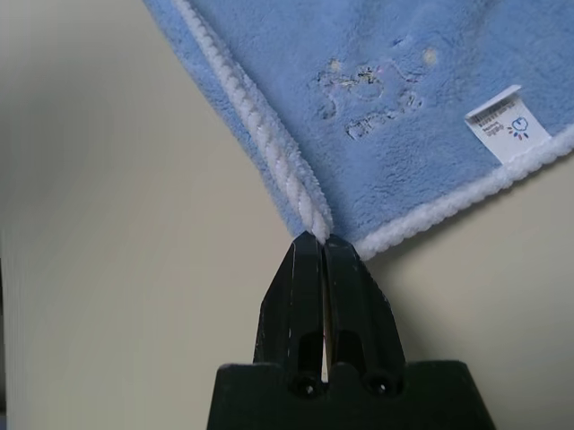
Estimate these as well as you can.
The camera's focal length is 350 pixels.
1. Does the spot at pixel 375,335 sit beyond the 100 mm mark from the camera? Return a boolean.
false
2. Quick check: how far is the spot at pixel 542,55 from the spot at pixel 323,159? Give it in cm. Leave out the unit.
10.4
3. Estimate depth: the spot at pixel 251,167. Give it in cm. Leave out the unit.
18.1
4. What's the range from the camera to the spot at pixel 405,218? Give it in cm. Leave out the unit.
13.8
